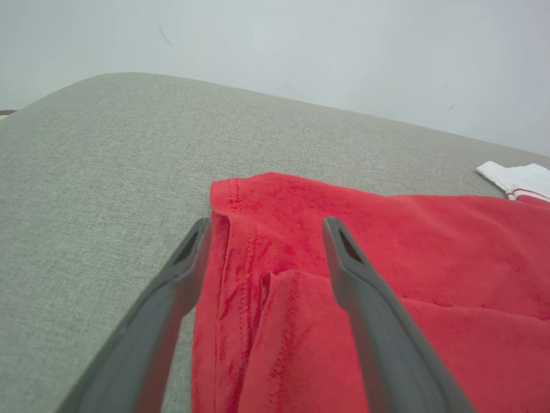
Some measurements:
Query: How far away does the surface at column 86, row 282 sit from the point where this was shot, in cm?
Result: ~13.7cm
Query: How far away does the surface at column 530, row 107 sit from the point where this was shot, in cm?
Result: ~51.0cm
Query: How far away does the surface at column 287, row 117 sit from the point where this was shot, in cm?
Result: ~31.3cm
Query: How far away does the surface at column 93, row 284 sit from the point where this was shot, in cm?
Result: ~13.6cm
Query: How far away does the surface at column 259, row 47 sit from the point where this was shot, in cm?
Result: ~48.4cm
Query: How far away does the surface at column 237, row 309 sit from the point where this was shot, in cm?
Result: ~13.9cm
